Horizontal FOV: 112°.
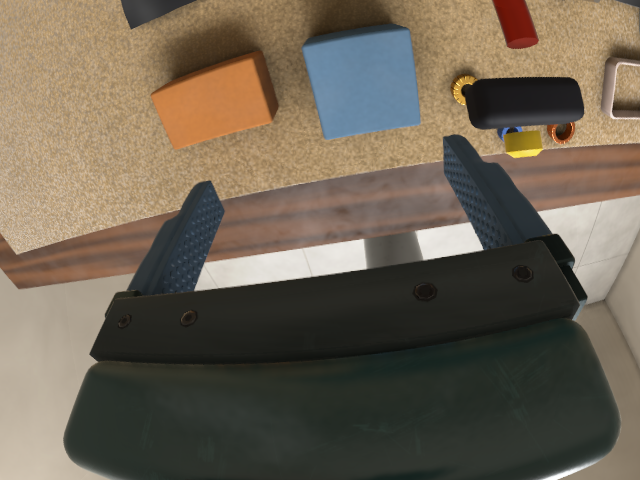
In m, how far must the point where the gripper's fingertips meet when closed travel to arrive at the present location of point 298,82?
0.174

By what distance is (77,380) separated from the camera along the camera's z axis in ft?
3.385

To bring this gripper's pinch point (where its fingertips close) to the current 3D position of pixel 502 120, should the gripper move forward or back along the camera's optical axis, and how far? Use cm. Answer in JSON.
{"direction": "back", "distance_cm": 3.3}

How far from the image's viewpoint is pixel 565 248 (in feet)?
0.229

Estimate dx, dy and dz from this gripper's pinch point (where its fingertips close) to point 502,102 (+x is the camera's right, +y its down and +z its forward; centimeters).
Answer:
(7.4, -2.7, -3.6)

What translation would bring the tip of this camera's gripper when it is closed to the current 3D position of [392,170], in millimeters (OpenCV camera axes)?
(76, -45, 196)

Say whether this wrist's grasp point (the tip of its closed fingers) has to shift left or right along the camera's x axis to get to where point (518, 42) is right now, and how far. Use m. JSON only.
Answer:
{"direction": "right", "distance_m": 0.084}

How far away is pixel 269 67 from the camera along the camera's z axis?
0.268 m

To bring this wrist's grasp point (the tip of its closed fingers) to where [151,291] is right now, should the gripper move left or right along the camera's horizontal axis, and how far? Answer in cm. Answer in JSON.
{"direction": "left", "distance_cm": 5.9}

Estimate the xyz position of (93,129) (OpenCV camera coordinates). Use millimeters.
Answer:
(-263, -129, 301)

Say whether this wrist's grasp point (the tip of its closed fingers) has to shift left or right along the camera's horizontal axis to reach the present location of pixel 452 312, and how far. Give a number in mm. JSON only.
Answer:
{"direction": "right", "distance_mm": 21}

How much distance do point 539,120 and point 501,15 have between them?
50 mm

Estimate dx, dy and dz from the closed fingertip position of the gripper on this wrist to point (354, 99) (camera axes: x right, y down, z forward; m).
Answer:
(0.023, -0.075, 0.081)

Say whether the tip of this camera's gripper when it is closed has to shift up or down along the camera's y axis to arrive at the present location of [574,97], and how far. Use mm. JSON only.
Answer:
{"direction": "up", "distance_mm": 34}

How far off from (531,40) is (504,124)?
0.140 feet

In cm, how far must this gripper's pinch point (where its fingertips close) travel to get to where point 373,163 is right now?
19.6

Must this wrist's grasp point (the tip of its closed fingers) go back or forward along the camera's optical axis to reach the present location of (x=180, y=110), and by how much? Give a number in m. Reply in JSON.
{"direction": "forward", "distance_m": 0.101}

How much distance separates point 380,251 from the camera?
0.603 m

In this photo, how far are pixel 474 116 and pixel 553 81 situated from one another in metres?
0.044

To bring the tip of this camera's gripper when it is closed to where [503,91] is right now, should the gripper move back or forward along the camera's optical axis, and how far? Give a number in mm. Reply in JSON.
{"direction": "back", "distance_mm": 37}
